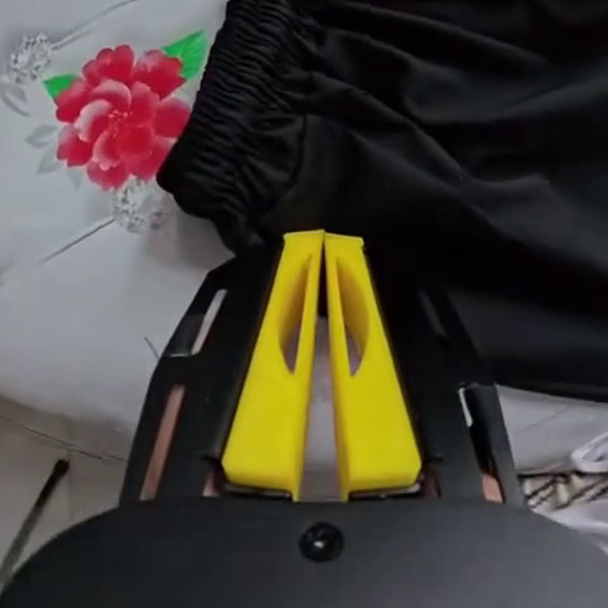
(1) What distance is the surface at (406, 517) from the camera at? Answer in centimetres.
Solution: The depth is 5.4 centimetres.
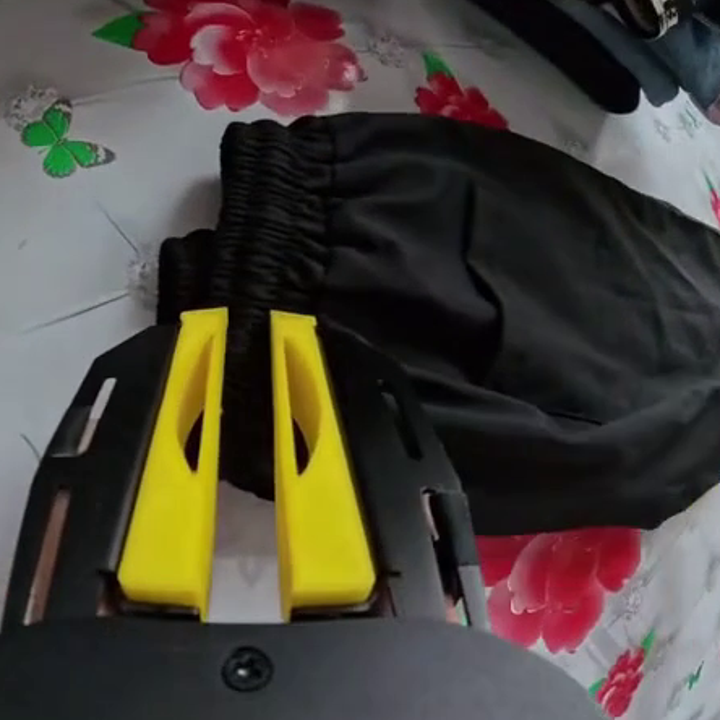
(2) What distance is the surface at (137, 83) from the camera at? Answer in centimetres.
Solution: The depth is 22.3 centimetres.
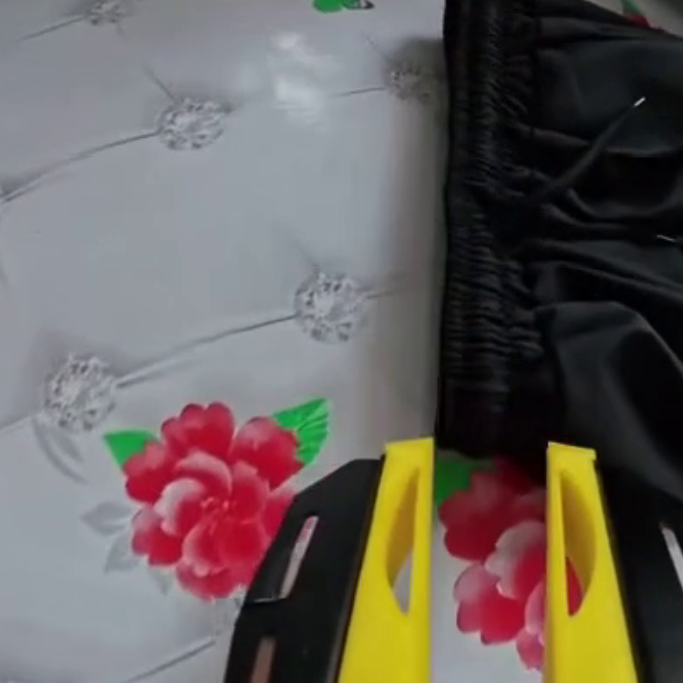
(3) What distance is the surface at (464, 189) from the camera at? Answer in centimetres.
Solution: The depth is 26.9 centimetres.
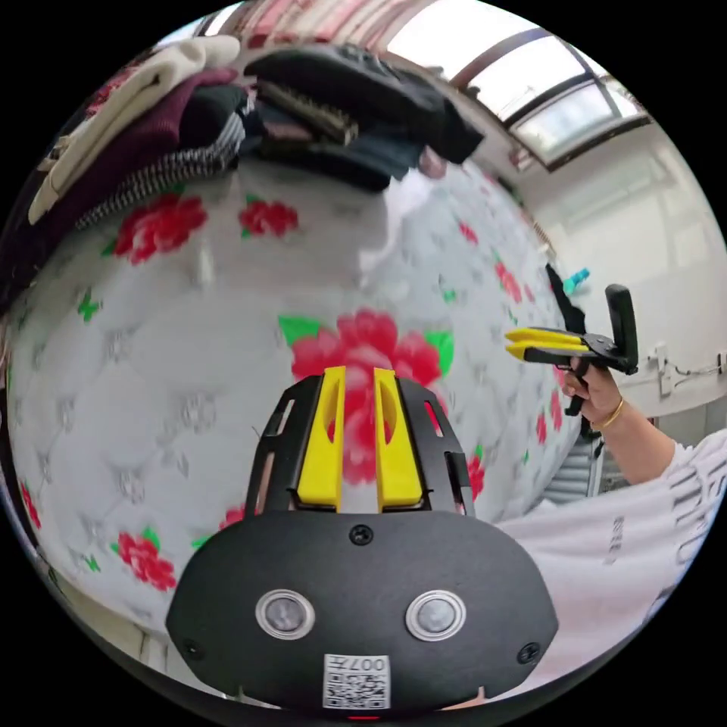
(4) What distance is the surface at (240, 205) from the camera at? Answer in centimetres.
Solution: The depth is 23.9 centimetres.
